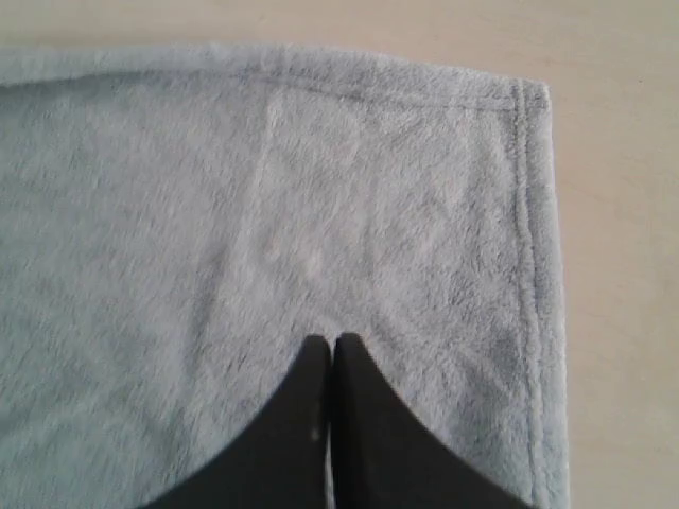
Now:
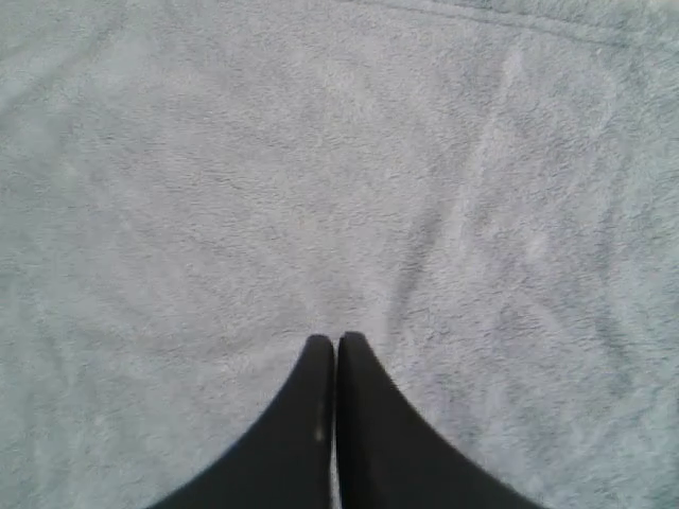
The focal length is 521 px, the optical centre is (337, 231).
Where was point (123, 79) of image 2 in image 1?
out of view
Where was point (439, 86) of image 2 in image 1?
[212, 129]
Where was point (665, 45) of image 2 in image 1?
[390, 97]
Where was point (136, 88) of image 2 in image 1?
out of view
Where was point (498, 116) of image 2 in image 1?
[268, 152]
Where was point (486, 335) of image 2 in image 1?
[281, 352]
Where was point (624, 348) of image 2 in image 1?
[395, 339]
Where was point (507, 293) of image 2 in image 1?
[295, 308]
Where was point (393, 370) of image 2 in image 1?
[195, 407]
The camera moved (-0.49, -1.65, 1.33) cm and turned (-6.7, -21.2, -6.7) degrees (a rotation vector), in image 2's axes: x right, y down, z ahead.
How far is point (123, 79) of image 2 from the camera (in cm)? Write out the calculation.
In image 1: out of view, so can't triangulate
Depth ≈ 29.5 cm
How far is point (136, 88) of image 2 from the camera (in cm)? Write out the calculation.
In image 1: out of view, so can't triangulate
Depth ≈ 29.2 cm
